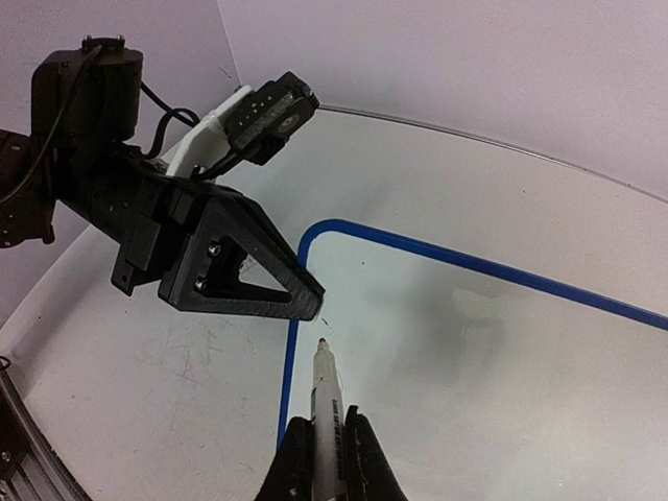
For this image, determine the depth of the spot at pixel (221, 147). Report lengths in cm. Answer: Around 19.4 cm.
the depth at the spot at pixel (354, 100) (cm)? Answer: Depth: 68.2 cm.
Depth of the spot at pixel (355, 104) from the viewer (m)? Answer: Around 0.687 m.
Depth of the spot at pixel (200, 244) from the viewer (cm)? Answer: The depth is 18.1 cm.
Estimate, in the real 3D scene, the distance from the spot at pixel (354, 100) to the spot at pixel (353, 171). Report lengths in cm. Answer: About 24.1 cm, straight-line.
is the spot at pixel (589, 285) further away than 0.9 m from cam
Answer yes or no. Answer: no
